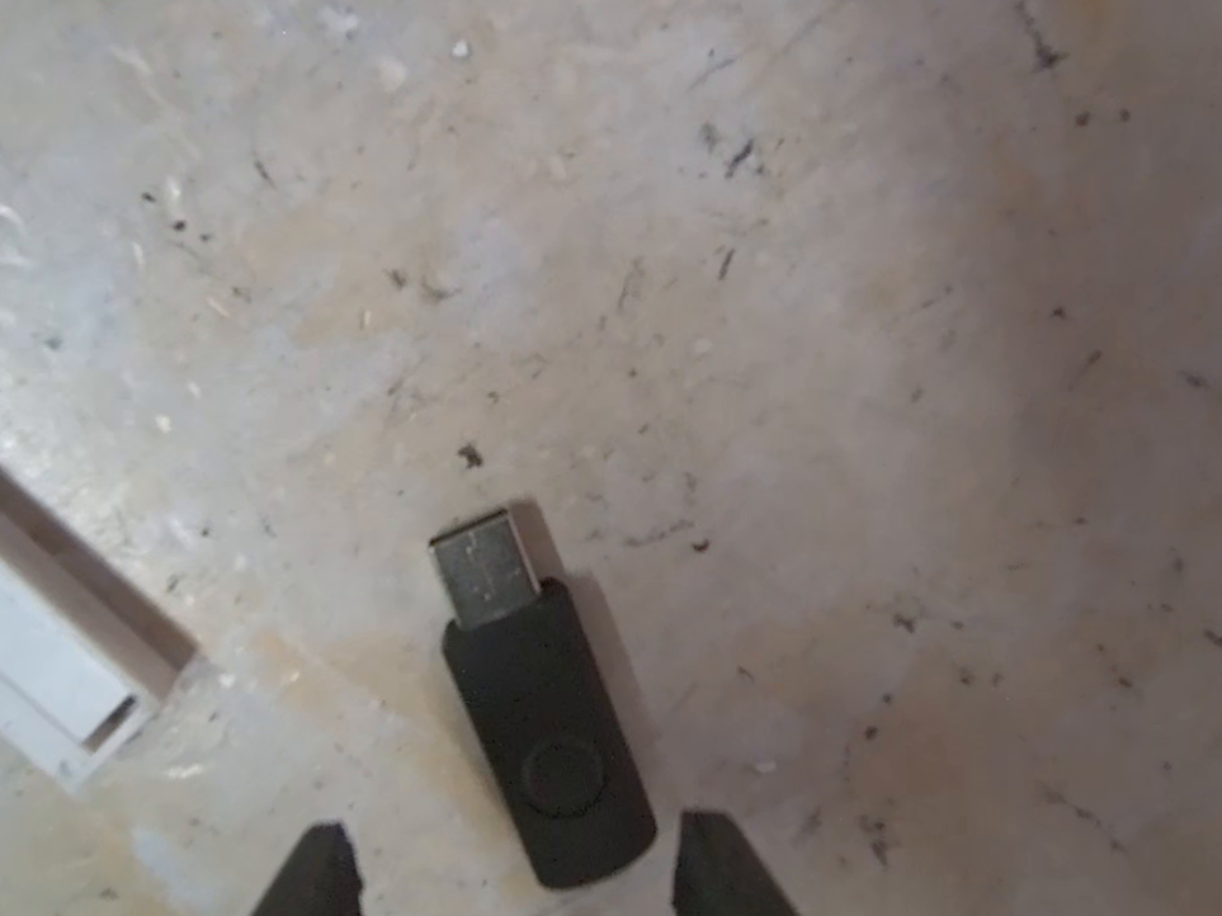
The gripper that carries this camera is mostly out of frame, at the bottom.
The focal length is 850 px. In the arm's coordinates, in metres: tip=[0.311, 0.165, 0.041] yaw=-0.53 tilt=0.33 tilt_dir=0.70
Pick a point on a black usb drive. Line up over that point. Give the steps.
Black usb drive: pixel (513, 643)
Spot straight below the gripper: (494, 772)
Error right in the image ≈ 0.002 m
Error up in the image ≈ 0.018 m
Image right, in the arm's axes = (cos(yaw), sin(yaw)) = (cos(-0.53), sin(-0.53)) = (0.863, -0.506)
Image up, in the arm's axes = (-sin(yaw), cos(yaw)) = (0.506, 0.863)
Move = error right × image right + error up × image up = 0.002 × (0.863, -0.506) + 0.018 × (0.506, 0.863) = (0.011, 0.015) m
Target = tip + move = (0.311, 0.165) + (0.011, 0.015) = (0.322, 0.180) m
Distance to move = √(0.011² + 0.015²) = 0.019 m
Lined up before the move (within 0.02 m)? 0.019 < 0.02, so yes
